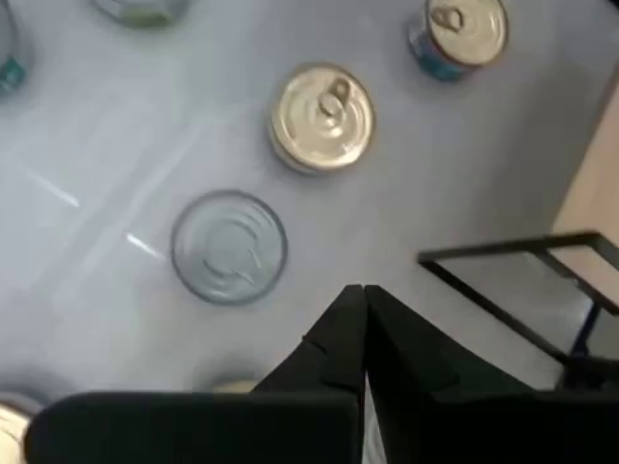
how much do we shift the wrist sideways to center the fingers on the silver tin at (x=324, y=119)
Left by 0.7 cm.
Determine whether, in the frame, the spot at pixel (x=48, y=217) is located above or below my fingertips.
Above.
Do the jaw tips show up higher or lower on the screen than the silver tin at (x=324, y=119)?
Lower.
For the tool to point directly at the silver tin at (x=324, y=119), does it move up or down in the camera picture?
Up.
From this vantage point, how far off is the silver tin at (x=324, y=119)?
About 33.3 cm.
